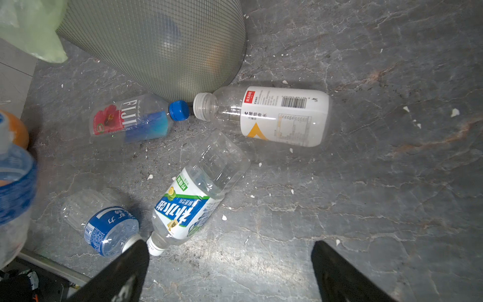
1. Say someone nudges the short blue-label bottle near [109, 230] straight away from the middle of the picture. Would it slide left or right?
Left
2. Pushing the short blue-label bottle near [109, 230] leftward: does that bring it nearer the image centre?
No
3. In a left-right flipped copy of this picture, which side would the green-and-blue-label bottle near [193, 198] be on relative to the white-label bottle near [285, 115], left or right?
Right
4. To put the red-flower-label bottle near [130, 120] at the image centre by turning the camera, should the camera turn left or right?
Left
5. Suppose a toy car drives from the red-flower-label bottle near [130, 120] straight to the photo's right side. Does it have to cross the middle of the photo?
Yes
